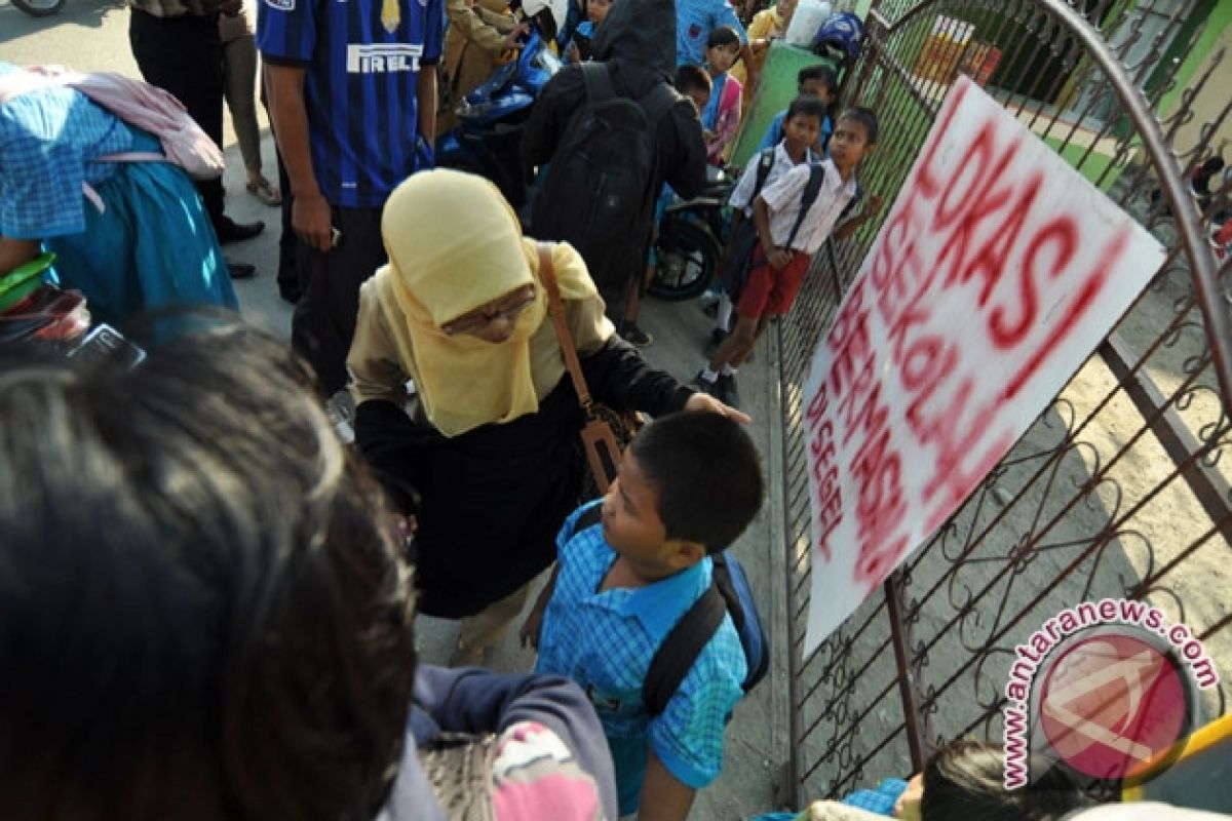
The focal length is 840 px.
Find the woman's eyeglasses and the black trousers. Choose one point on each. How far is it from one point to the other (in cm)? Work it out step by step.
Woman's eyeglasses: at (492, 314), depth ≈ 121.0 cm
Black trousers: at (185, 78), depth ≈ 222.8 cm
Offset across the image ≈ 121.2 cm
Depth offset = 222.8 - 121.0 = 101.8 cm
Straight-line distance = √(offset across the image² + depth offset²) = √(121.2² + 101.8²) = 158.3 cm
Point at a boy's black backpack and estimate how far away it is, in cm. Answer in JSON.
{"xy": [605, 179], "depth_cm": 193.4}
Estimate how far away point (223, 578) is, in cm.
50.3
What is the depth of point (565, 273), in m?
1.316
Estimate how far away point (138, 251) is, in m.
1.425
